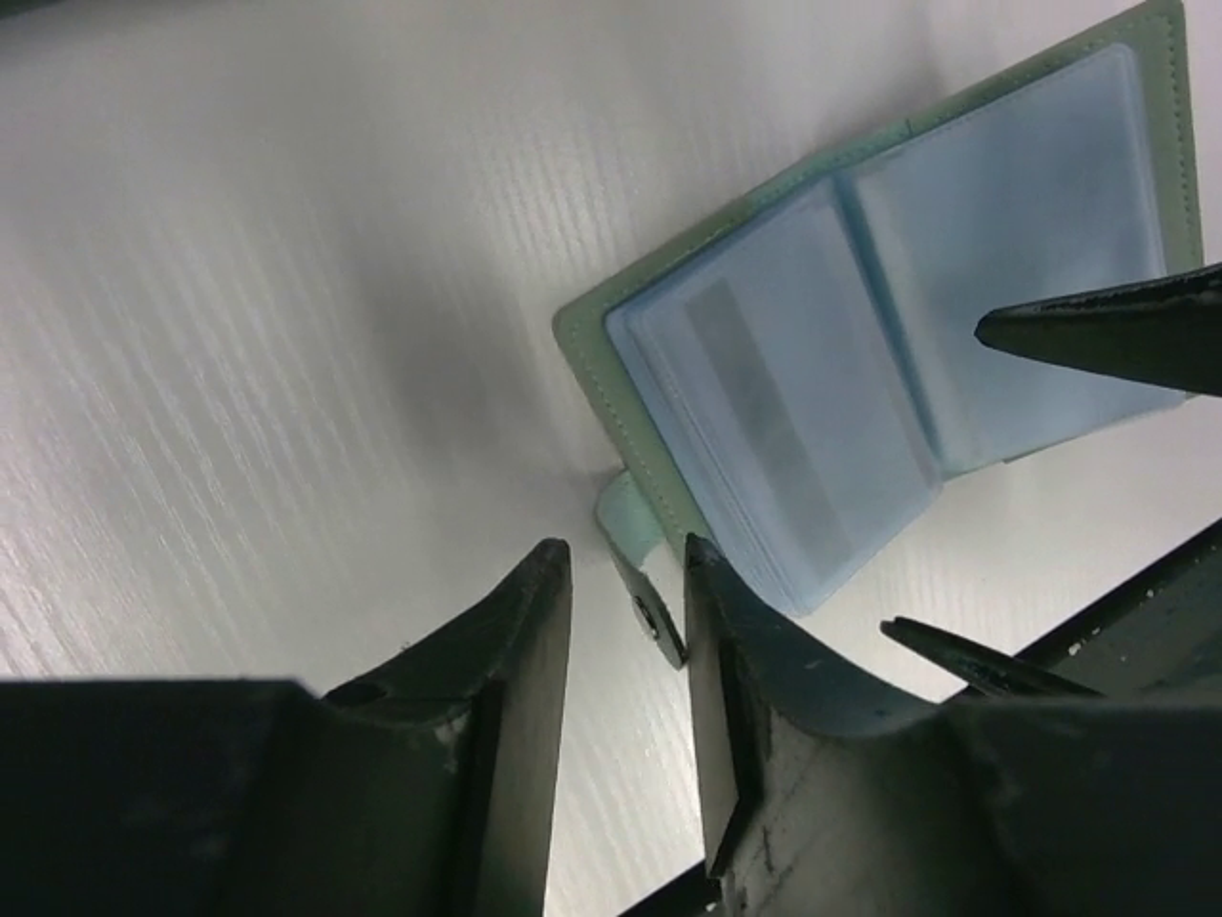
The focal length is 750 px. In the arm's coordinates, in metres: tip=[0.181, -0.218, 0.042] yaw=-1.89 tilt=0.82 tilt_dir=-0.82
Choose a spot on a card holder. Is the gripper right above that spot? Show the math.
Card holder: at (898, 304)
Going straight down, the gripper lands at: (570, 522)
Gap right in the picture ≈ 0.086 m
Gap up in the picture ≈ 0.051 m
Picture right, in the arm's axes = (cos(yaw), sin(yaw)) = (cos(-1.89), sin(-1.89)) = (-0.314, -0.949)
Picture up, in the arm's axes = (-sin(yaw), cos(yaw)) = (0.949, -0.314)
Move = gap right × picture right + gap up × picture up = 0.086 × (-0.314, -0.949) + 0.051 × (0.949, -0.314) = (0.021, -0.098) m
Target = tip + move = (0.181, -0.218) + (0.021, -0.098) = (0.202, -0.316) m
Length of the move = √(0.021² + (-0.098)²) = 0.100 m
Lined up (within 0.02 m)? 0.100 ≥ 0.02, so no
